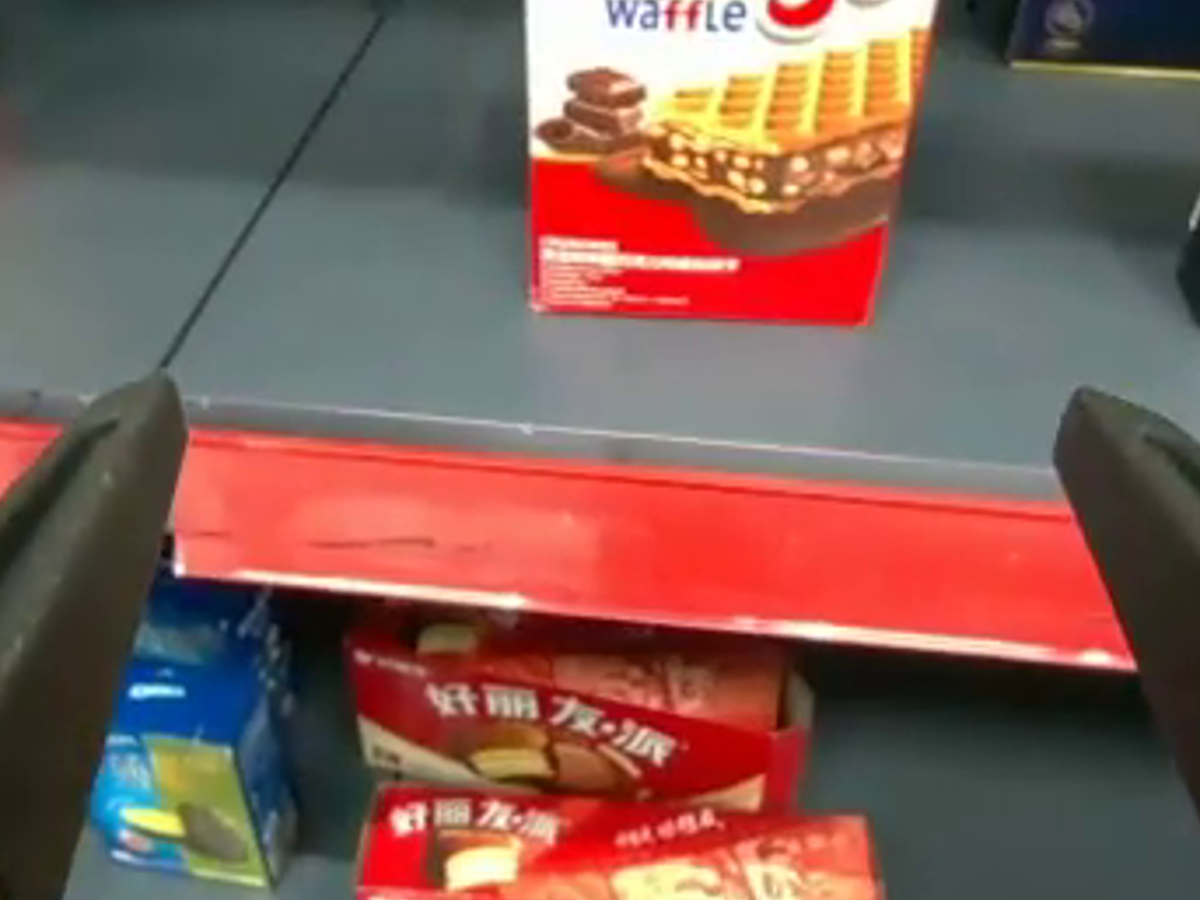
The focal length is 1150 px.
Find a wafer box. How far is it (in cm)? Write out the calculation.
Location: (736, 61)
Edges: (530, 73), (925, 73)
Apparent size = 925 − 530 = 395 px
True size ≈ 9.9 cm
Depth = focal length × true size / apparent size = 1150 × 9.9 / 395 = 28.8 cm
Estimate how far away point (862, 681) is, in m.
0.729
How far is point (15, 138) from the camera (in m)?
0.430
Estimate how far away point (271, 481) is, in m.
0.306
